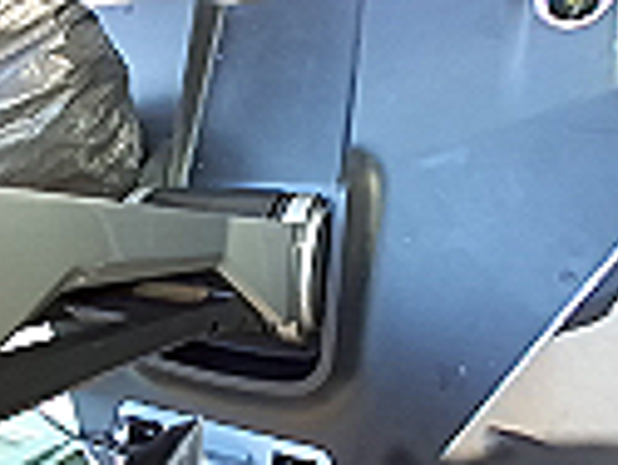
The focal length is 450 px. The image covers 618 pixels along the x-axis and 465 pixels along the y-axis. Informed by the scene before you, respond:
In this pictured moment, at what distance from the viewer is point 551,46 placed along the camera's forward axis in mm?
388

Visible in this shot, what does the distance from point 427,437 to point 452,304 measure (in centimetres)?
11.1

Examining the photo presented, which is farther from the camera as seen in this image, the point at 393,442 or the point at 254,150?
the point at 254,150

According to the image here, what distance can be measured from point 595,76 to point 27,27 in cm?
43.2

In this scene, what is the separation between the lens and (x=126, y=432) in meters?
0.456

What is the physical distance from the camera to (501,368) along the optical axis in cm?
36.6

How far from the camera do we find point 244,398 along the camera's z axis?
408 millimetres

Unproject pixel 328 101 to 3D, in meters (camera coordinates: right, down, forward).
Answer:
(0.020, -0.134, 0.458)

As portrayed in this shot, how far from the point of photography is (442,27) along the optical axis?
412mm

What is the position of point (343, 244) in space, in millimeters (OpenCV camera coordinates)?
(29, 10, 382)

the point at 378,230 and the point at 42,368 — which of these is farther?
the point at 378,230

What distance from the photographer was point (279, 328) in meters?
0.331

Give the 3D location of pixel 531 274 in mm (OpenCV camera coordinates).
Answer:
(178, 34, 372)

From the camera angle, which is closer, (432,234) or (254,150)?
(432,234)

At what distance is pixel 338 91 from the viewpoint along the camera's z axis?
455mm

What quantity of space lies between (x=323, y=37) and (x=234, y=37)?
0.108 metres

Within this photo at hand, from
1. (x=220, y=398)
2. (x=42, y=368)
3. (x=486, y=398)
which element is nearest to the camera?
(x=42, y=368)

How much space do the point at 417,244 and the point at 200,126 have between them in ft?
0.894

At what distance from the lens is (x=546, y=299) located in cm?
36.7

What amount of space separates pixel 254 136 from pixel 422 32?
0.191m

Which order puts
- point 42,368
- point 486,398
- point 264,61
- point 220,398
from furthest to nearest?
point 264,61 → point 220,398 → point 486,398 → point 42,368

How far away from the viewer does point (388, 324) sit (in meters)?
0.386

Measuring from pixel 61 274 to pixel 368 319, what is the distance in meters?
0.285
